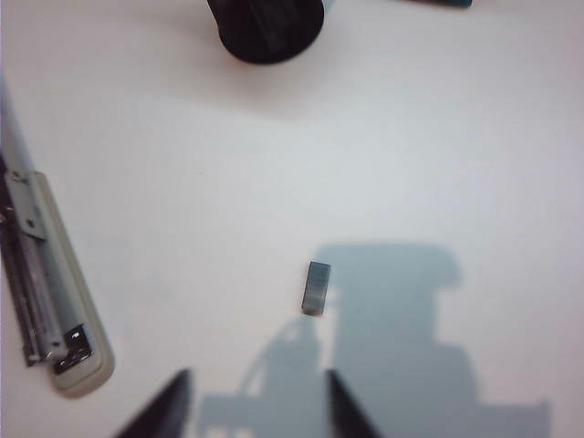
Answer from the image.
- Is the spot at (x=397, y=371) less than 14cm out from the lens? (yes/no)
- No.
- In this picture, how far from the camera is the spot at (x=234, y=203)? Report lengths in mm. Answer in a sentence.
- Looking through the camera, the spot at (x=234, y=203) is about 285mm away.
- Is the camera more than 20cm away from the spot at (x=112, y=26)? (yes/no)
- Yes.
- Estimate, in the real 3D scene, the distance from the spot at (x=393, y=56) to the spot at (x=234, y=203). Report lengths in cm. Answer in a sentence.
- The direct distance between the spot at (x=393, y=56) and the spot at (x=234, y=203) works out to 15.7cm.
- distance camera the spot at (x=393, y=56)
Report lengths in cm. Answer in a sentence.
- The spot at (x=393, y=56) lies at roughly 30.2cm from the camera.
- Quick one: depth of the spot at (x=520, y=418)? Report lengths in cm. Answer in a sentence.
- The distance from the camera to the spot at (x=520, y=418) is 21.9cm.
